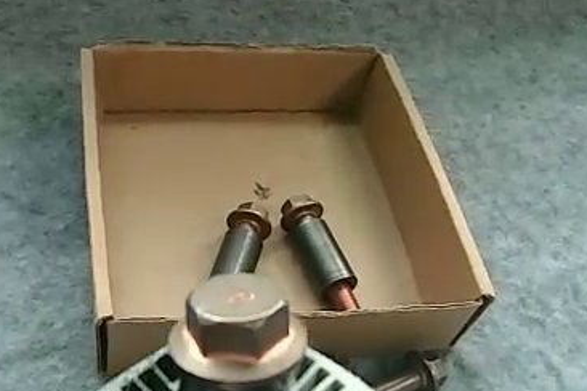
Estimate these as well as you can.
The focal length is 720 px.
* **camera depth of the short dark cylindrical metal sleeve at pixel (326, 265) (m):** 0.31
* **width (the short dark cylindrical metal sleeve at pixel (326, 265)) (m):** 0.02
